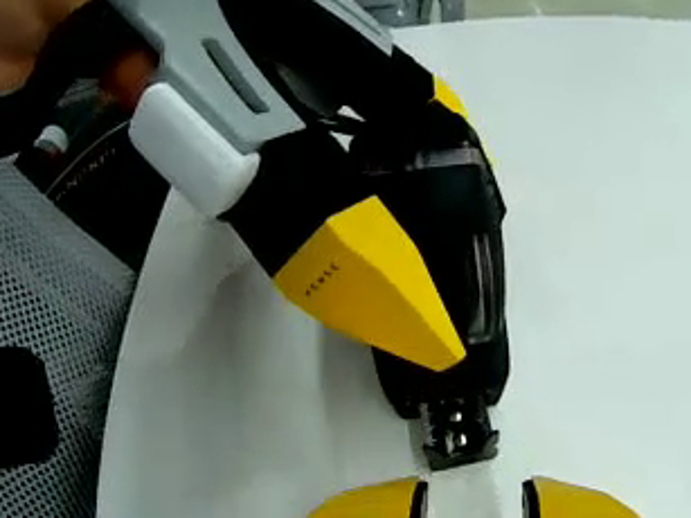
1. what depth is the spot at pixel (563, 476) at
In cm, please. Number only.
13.6
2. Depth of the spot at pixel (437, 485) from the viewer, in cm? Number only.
14.6
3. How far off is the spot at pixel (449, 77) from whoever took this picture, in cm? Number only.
33.4
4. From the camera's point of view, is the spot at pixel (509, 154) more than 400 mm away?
no
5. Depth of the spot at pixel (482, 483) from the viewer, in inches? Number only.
5.6
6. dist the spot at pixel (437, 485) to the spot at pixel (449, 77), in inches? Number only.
11.4
